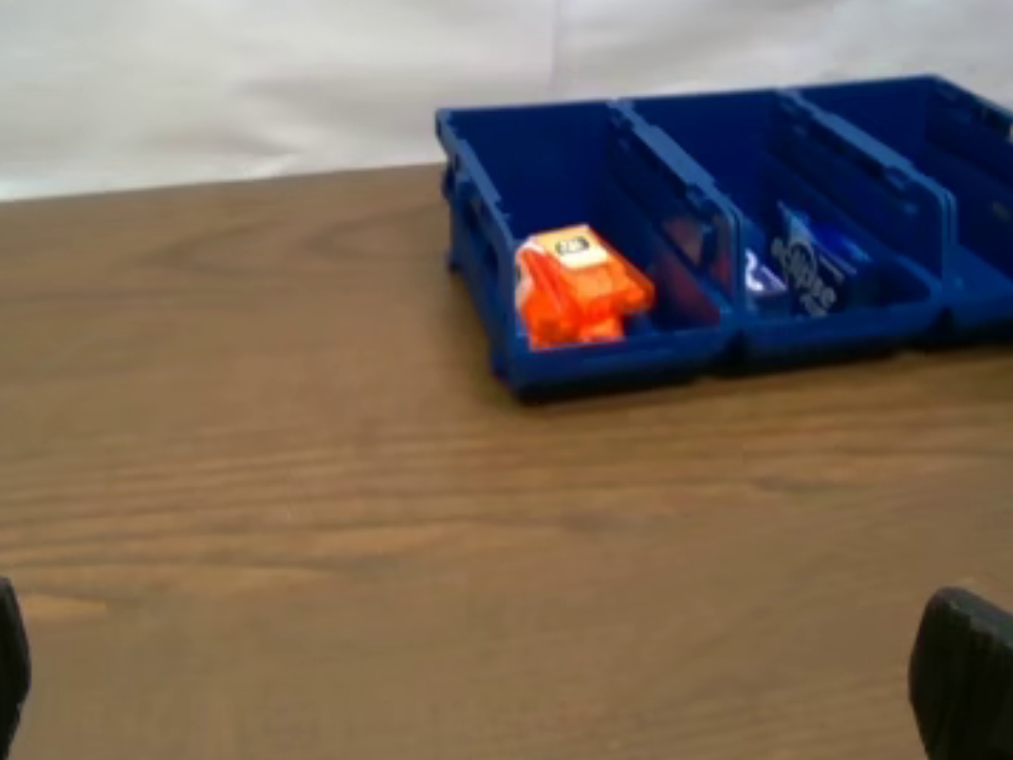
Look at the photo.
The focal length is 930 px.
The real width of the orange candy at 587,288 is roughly 5.8 centimeters.
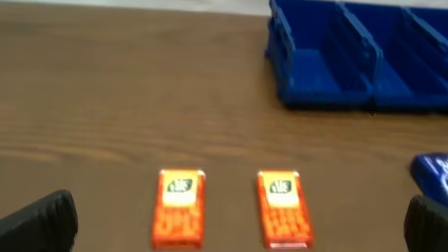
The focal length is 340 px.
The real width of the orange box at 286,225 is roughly 3.7 centimeters.
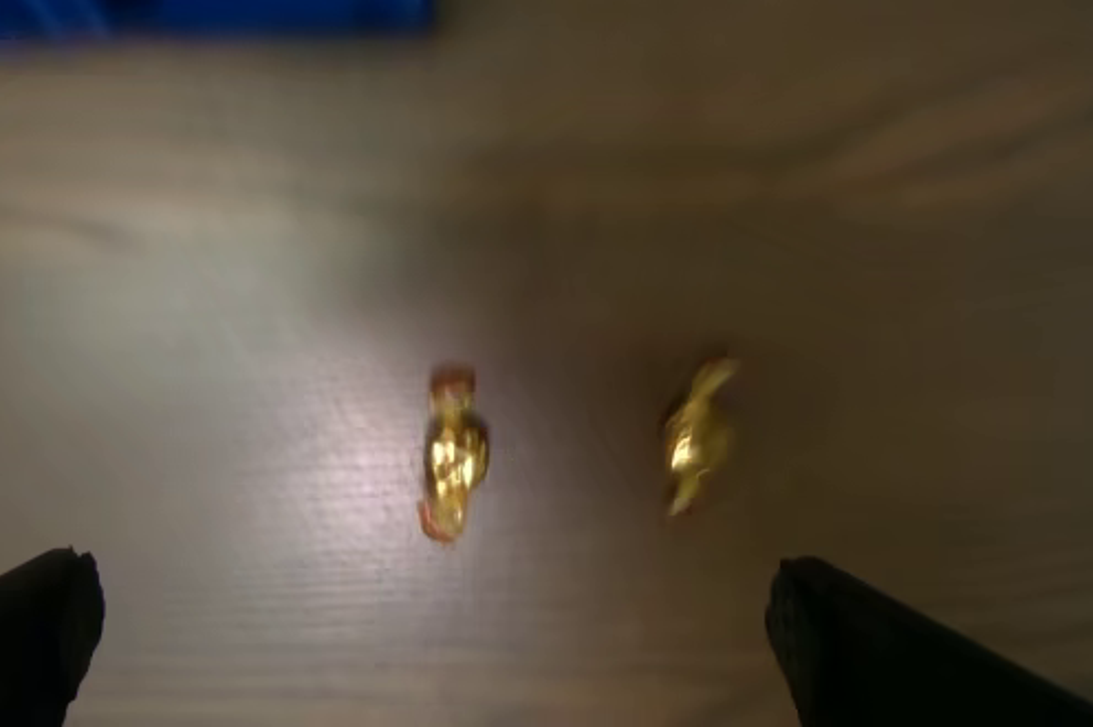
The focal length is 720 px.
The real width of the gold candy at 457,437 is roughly 2.1 centimeters.
